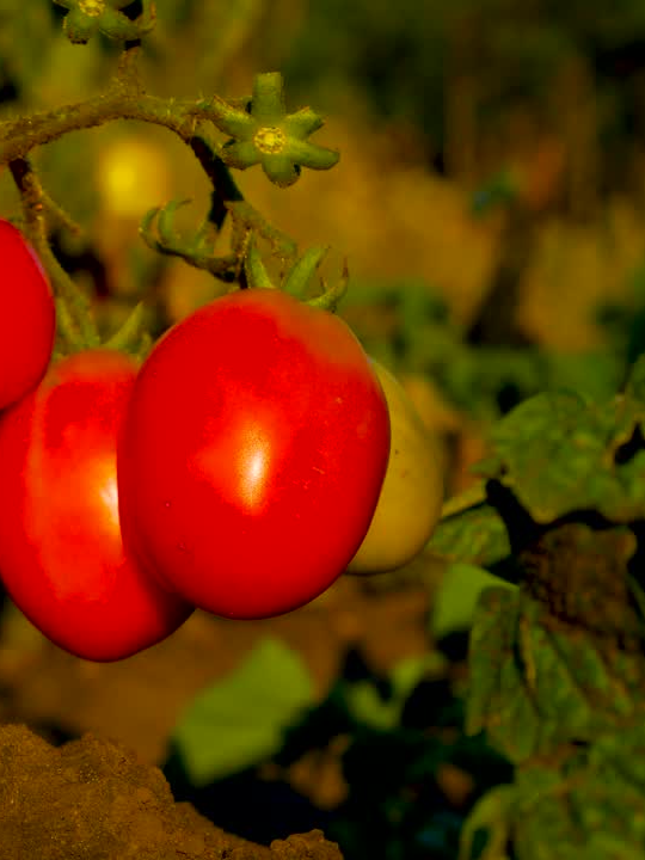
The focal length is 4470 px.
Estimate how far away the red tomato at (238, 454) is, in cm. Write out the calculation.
Edges: (252, 288), (252, 620)
Actual size: about 6.1 cm
Size in the image = 620 - 288 = 332 px
Distance = focal length * actual size / size in the image = 4470 * 6.1 / 332 = 82.1 cm
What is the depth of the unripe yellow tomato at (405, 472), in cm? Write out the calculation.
Edges: (386, 368), (361, 575)
Actual size: about 4.1 cm
Size in the image = sqrt((386 - 361)^2 + (575 - 368)^2) = 209 px
Distance = focal length * actual size / size in the image = 4470 * 4.1 / 209 = 87.7 cm
